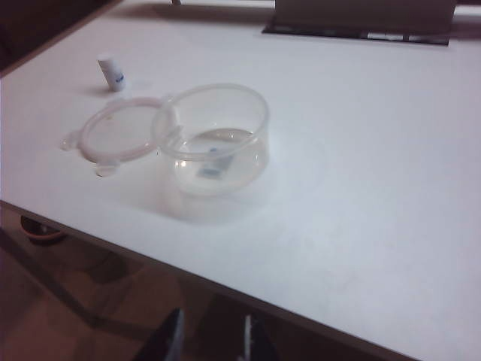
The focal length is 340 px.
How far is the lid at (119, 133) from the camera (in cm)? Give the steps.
True span ≈ 17.3 cm
Opposite edges: (88, 159), (164, 99)
Apparent span = √((164 − 88)² + (159 − 99)²) = 97 px
Distance = focal length × true span ÷ apparent span = 340 × 17.3 ÷ 97 = 60.6 cm
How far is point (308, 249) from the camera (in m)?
0.369
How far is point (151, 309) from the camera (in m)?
1.173
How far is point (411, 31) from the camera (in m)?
0.668
